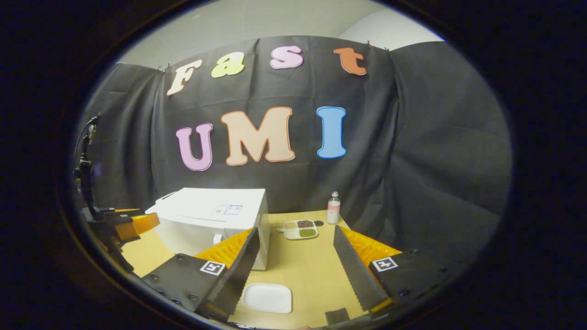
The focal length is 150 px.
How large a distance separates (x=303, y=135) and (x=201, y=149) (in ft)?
1.867

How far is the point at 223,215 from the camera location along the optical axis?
0.369 meters

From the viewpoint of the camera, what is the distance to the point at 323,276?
1.156ft

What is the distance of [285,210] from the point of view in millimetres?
815

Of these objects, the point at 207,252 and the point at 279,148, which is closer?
the point at 207,252

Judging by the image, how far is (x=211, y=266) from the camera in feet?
0.191

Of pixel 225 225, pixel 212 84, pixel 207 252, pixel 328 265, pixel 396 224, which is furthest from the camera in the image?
pixel 396 224

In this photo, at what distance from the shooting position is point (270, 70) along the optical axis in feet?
1.990

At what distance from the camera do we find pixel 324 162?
2.486 feet

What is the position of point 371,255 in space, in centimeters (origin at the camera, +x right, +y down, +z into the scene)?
(5.8, 7.2, 7.8)

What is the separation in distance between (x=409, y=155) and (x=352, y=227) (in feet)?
2.159

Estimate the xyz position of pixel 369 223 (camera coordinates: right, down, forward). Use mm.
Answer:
(525, 427, 850)

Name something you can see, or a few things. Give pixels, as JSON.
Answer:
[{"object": "small white plate", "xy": [268, 297]}]

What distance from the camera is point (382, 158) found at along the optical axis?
2.466 feet

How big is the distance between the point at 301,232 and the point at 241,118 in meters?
0.692

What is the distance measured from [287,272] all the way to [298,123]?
72.6 centimetres

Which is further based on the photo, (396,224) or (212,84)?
(396,224)

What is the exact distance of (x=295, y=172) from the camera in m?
0.758
